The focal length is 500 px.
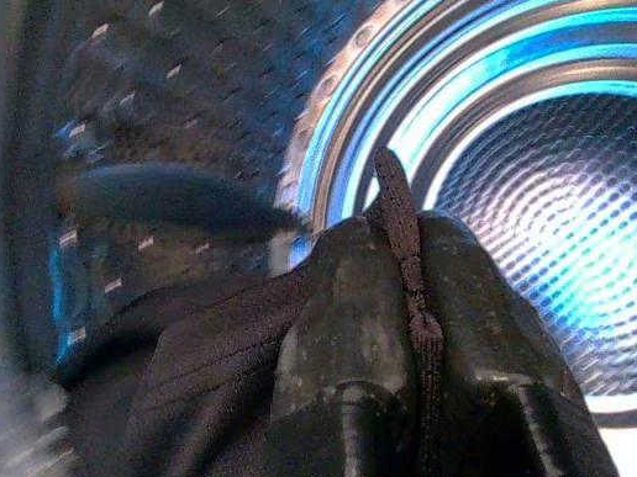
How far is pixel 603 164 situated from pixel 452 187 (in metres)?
0.15

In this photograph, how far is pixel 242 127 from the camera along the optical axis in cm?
51.6

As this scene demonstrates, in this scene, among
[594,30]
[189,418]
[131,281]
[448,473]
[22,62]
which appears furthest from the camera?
[594,30]

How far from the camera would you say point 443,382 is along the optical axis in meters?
0.06

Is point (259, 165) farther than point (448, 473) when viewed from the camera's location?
Yes

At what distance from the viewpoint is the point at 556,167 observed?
514mm

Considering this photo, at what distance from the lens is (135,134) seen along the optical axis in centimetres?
38.4

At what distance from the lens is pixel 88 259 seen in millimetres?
323

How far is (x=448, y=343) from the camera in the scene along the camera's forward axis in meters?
0.06

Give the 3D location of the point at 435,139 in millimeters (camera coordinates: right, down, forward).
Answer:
(130, -110, 561)

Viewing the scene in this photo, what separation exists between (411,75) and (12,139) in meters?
0.41

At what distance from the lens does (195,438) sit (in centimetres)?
9.0

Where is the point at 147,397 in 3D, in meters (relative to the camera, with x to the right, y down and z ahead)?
(-0.033, 0.030, 0.094)

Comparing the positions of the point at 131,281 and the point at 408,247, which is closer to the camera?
the point at 408,247

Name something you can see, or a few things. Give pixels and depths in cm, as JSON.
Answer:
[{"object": "drum", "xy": [570, 194], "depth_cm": 50.7}]

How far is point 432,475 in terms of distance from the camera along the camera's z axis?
6.4 centimetres

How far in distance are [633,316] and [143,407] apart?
0.51m

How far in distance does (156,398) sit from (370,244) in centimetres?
5.1
